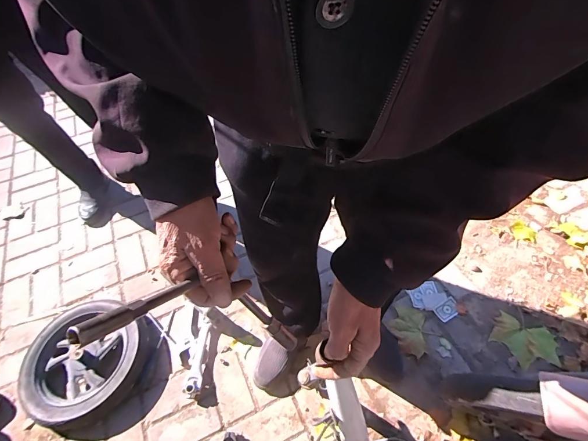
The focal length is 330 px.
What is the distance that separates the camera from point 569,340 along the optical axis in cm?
99.7

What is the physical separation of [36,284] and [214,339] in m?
0.719

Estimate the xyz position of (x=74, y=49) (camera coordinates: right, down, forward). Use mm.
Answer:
(-169, -132, 255)

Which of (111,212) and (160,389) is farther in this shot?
(111,212)

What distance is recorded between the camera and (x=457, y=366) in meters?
0.970

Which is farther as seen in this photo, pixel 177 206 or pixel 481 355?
pixel 481 355

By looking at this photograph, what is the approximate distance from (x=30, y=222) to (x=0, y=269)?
8.83 inches

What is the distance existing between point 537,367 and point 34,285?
169.3cm

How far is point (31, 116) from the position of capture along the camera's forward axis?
116.9cm

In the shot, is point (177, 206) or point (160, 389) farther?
point (160, 389)

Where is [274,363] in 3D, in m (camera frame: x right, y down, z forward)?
(-0.056, 0.418, 0.955)

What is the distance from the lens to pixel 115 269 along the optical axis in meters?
1.237

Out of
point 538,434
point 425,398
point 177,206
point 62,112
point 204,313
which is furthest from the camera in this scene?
point 62,112

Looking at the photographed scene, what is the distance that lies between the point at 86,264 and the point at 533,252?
168.5cm

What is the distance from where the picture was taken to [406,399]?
932 mm

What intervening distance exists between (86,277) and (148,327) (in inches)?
14.24

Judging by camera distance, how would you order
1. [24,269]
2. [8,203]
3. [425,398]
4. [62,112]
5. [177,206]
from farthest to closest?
[62,112], [8,203], [24,269], [425,398], [177,206]

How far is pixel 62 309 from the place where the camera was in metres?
1.125

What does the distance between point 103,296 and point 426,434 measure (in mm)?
1110

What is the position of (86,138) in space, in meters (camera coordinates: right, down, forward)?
(-1.035, -0.407, 1.648)

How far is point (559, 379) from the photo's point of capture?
1.955ft

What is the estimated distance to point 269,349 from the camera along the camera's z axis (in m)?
0.983

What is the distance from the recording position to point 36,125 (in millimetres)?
1187
